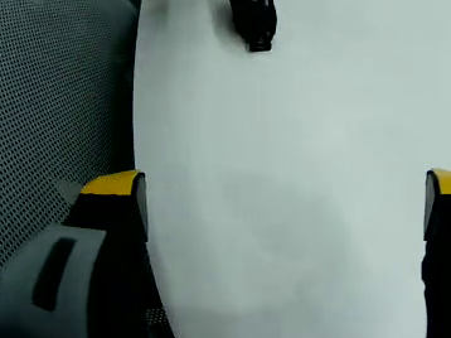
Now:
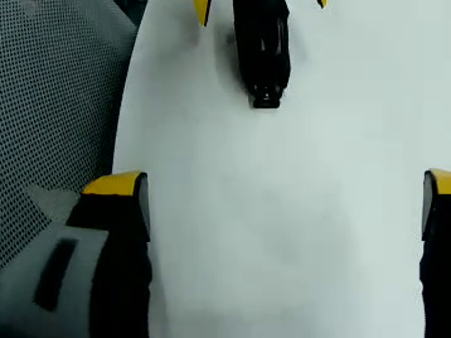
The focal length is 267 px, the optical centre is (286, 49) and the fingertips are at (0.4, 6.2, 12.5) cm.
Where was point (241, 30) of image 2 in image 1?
out of view
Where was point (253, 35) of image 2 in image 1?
out of view
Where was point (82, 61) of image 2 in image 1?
[91, 47]
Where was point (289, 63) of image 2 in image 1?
[275, 14]
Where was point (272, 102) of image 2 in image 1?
[265, 45]
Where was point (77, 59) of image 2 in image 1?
[87, 47]
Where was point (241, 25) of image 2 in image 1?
out of view
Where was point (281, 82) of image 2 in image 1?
[271, 29]
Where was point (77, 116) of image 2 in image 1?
[88, 102]
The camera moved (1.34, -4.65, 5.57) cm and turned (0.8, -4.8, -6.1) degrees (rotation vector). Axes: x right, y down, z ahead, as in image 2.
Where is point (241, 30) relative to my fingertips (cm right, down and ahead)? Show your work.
In image 1: out of view, so can't triangulate
Depth ≈ 22.9 cm
Right of the camera = (x - centre x) · depth / focal length = (241 - 286) · 22.9 / 267 = -3.9 cm
Down from the camera = (y - centre y) · depth / focal length = (30 - 49) · 22.9 / 267 = -1.6 cm
Offset = (right, down, depth) - fingertips = (-3.9, -1.6, 22.9) - (0.4, 6.2, 12.5) = (-4.3, -7.8, 10.4) cm
If I closed now, would that point be between the fingertips? no
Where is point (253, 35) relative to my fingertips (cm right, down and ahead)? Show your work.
In image 1: out of view, so can't triangulate
Depth ≈ 22.0 cm
Right of the camera = (x - centre x) · depth / focal length = (253 - 286) · 22.0 / 267 = -2.7 cm
Down from the camera = (y - centre y) · depth / focal length = (35 - 49) · 22.0 / 267 = -1.2 cm
Offset = (right, down, depth) - fingertips = (-2.7, -1.2, 22.0) - (0.4, 6.2, 12.5) = (-3.1, -7.4, 9.5) cm
If I closed now, would that point be between the fingertips? no
